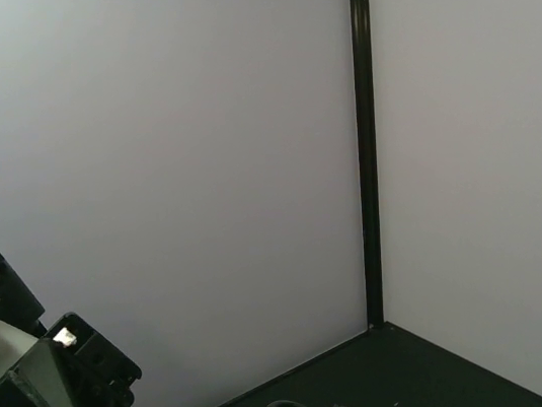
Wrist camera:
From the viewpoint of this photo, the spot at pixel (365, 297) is forty-two inches away.
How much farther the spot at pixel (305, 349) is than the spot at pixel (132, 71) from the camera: eleven inches.
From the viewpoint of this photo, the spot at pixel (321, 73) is thirty-five inches away.
